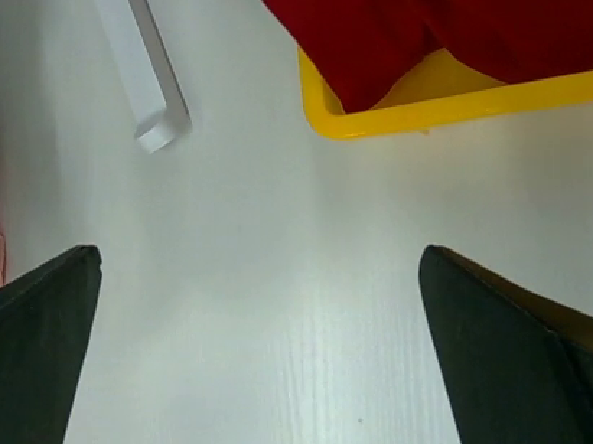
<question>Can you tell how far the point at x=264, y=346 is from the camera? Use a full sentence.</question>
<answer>Relative to the camera, the point at x=264, y=346 sits at a depth of 35.8 centimeters.</answer>
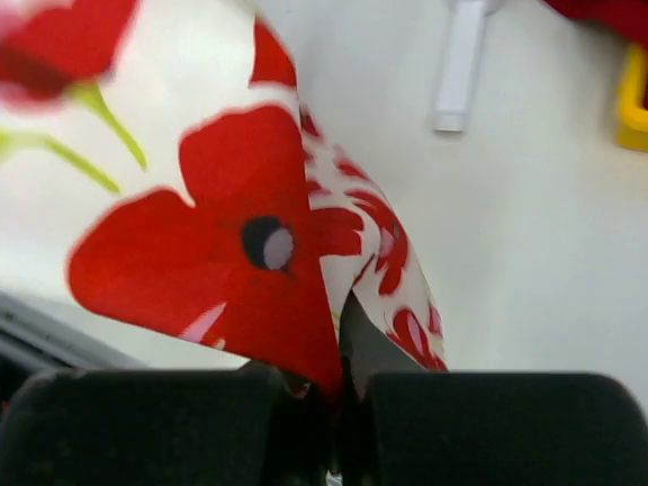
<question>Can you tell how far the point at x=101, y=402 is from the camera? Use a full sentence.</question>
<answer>Relative to the camera, the point at x=101, y=402 sits at a depth of 3.3 centimeters.</answer>
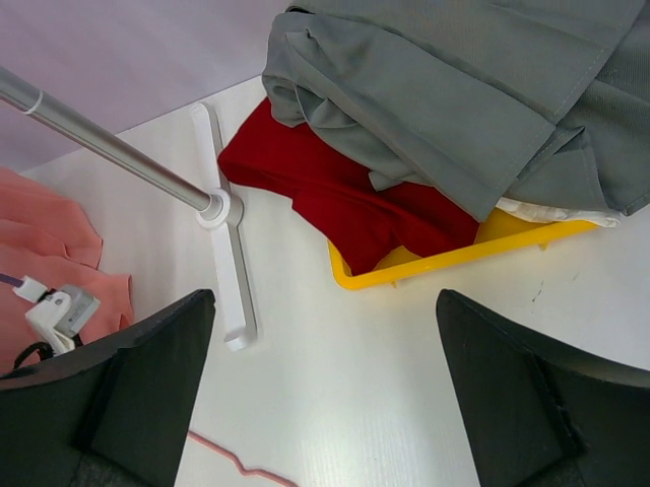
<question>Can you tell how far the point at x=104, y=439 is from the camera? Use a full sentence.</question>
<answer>Relative to the camera, the point at x=104, y=439 sits at a depth of 7.7 centimeters.</answer>
